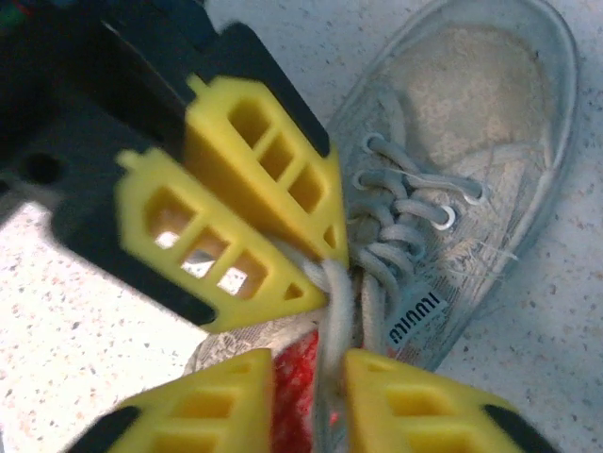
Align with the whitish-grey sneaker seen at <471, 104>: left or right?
right
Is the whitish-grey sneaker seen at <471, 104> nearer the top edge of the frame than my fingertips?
yes
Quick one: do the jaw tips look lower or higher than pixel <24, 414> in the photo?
higher
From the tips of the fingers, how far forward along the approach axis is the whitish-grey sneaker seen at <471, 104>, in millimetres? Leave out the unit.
84
